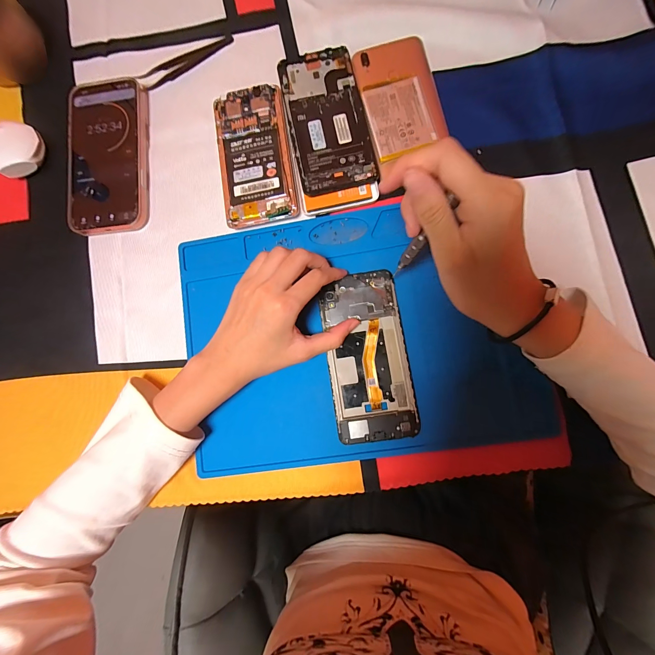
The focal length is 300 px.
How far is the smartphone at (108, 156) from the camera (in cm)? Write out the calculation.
Edges: (108, 80), (108, 233)
Physical span across the view ≈ 16.2 cm
Apparent span = 233 - 80 = 153 px
Distance = focal length × physical span / apparent span = 300 × 16.2 / 153 = 31.8 cm
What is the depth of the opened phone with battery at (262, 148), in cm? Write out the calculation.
Edges: (242, 89), (264, 224)
Physical span across the view ≈ 13.7 cm
Apparent span = √((264 - 242)² + (224 - 89)²) = 137 px
Distance = focal length × physical span / apparent span = 300 × 13.7 / 137 = 30.0 cm
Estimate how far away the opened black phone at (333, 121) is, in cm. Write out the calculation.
Edges: (310, 53), (343, 189)
Physical span across the view ≈ 13.9 cm
Apparent span = √((343 - 310)² + (189 - 53)²) = 140 px
Distance = focal length × physical span / apparent span = 300 × 13.9 / 140 = 29.8 cm
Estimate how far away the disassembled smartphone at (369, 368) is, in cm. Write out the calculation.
Edges: (356, 273), (380, 440)
Physical span across the view ≈ 15.2 cm
Apparent span = √((380 - 356)² + (440 - 273)²) = 169 px
Distance = focal length × physical span / apparent span = 300 × 15.2 / 169 = 27.0 cm
